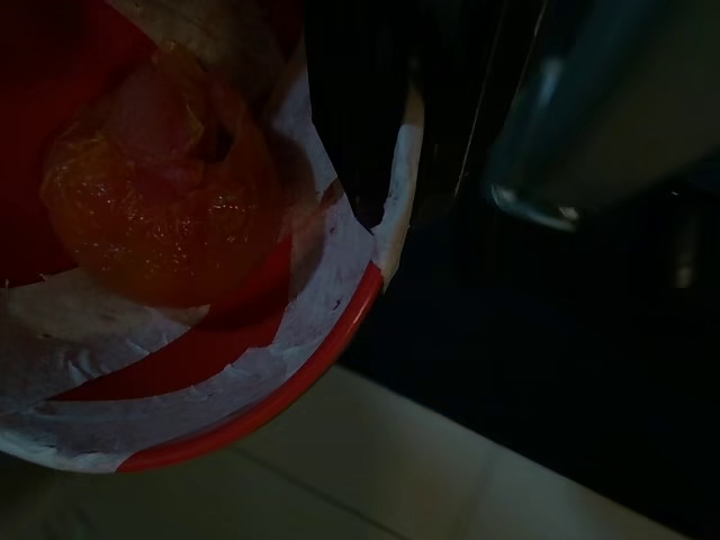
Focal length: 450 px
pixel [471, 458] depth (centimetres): 54.9
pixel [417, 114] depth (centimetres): 6.3
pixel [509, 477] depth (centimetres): 54.1
